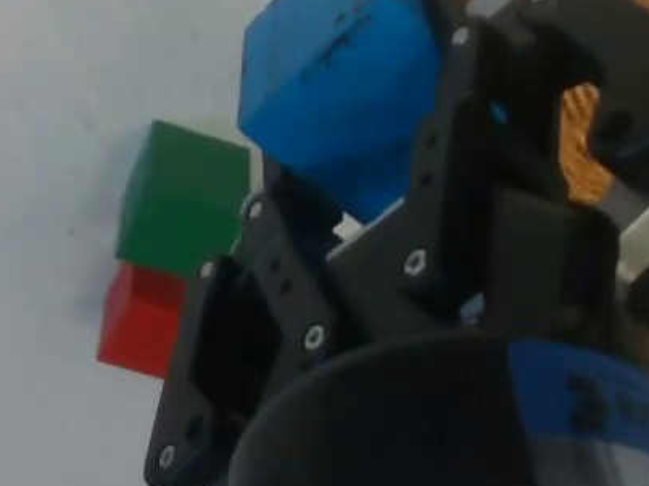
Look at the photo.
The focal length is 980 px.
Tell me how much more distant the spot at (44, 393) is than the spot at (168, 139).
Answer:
0.129 metres.
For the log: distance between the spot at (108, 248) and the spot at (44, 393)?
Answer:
0.124 metres.
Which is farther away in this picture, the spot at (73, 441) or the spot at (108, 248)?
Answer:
The spot at (73, 441).
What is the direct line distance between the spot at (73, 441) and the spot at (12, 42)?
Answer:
0.283 metres.
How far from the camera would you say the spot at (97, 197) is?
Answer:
0.487 metres.
